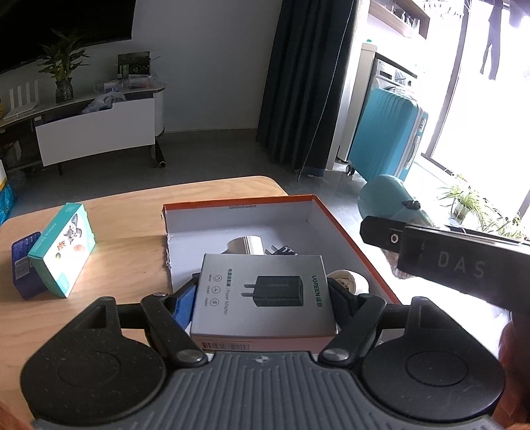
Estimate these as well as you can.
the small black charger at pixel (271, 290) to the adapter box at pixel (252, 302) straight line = 12mm
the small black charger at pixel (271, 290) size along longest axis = 25mm
